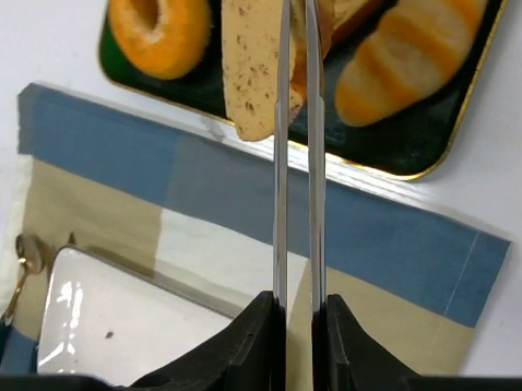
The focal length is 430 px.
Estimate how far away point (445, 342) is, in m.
0.293
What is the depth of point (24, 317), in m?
0.463
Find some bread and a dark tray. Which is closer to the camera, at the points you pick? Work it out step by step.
Bread: pixel (420, 43), depth ~ 26.0 cm
Dark tray: pixel (403, 146), depth ~ 29.6 cm
Depths: 26.0 < 29.6
Answer: bread
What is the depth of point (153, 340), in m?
0.390
